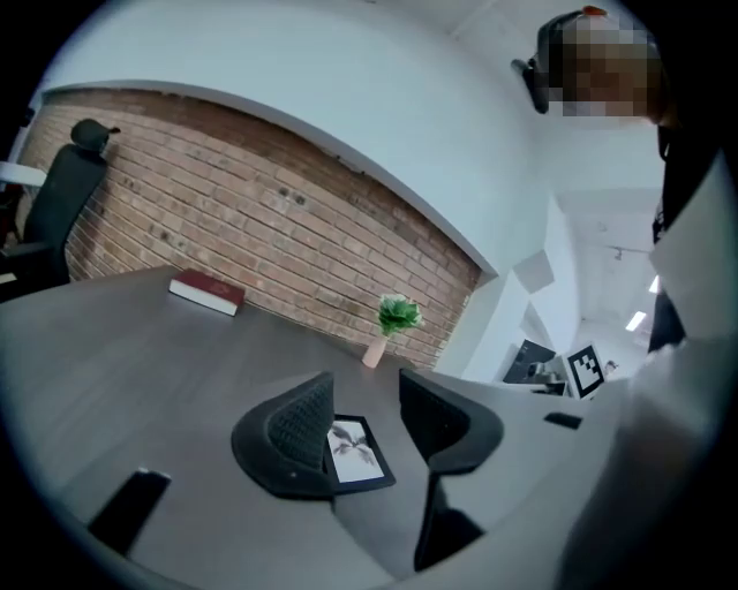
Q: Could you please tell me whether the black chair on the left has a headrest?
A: Yes, the black chair has a headrest.
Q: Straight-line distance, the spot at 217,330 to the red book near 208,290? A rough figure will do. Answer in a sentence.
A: The estimated distance from the red book near 208,290 to the spot at 217,330 is 6 in.
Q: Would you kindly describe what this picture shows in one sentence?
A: A black two-jawed gripper is held over a dark-framed picture on a grey table, with a red book, a vase of greenery and a brick wall beyond.
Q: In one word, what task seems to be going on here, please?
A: Grasping
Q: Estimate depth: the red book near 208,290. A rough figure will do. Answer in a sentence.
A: In camera coordinates, the red book near 208,290 has a depth of 16 in.
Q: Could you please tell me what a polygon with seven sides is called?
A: A heptagon
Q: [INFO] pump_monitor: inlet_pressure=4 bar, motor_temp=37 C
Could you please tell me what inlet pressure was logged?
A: 4 bar
